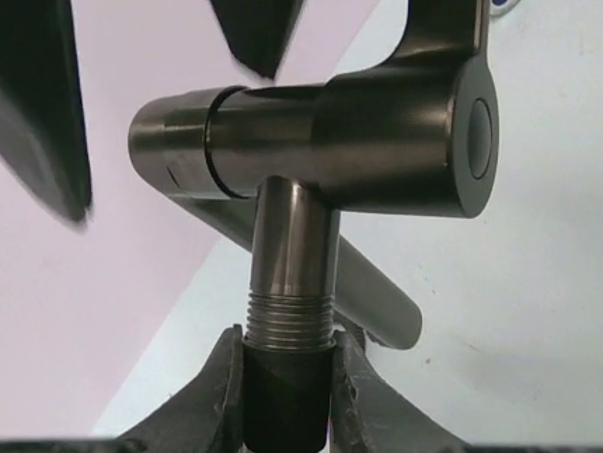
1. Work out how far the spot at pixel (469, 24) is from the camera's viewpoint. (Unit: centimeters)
The scene depth at the spot at pixel (469, 24) is 11.4 cm.
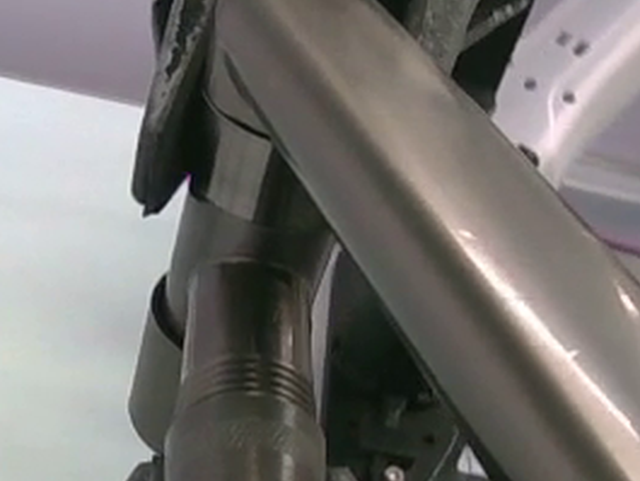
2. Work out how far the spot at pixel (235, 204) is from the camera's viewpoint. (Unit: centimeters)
The scene depth at the spot at pixel (235, 204) is 14.2 cm.
